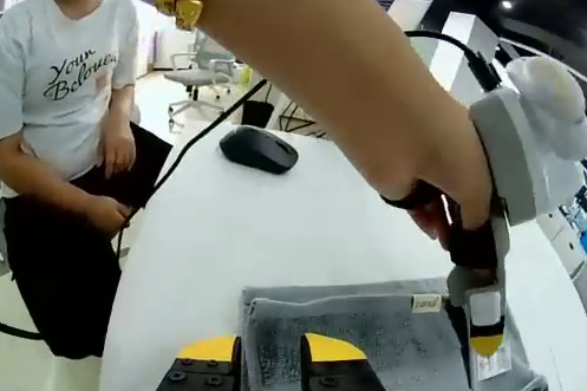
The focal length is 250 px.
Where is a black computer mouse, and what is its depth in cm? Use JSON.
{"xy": [250, 147], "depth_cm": 28.8}
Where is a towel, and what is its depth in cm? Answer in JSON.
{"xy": [416, 351], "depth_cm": 15.3}
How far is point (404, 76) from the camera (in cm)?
7.1
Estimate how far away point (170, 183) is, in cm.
25.4
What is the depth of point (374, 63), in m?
0.072
